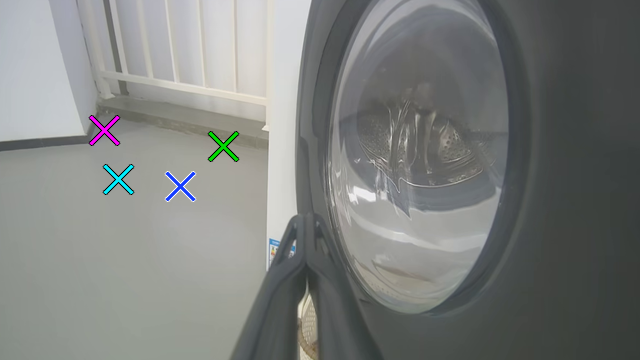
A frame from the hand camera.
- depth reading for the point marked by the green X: 126.9 centimeters
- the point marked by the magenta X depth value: 127.7 centimeters
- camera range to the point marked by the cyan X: 93.7 centimeters
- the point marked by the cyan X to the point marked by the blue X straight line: 22.8 centimeters
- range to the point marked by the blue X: 94.3 centimeters
